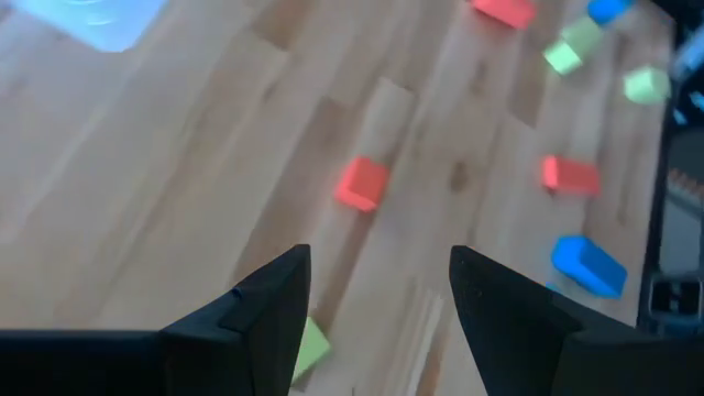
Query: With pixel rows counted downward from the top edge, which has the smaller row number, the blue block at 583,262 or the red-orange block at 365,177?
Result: The red-orange block.
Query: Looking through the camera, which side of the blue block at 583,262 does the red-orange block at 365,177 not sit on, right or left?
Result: Right.
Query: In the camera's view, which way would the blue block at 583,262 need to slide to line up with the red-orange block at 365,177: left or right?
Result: Left.
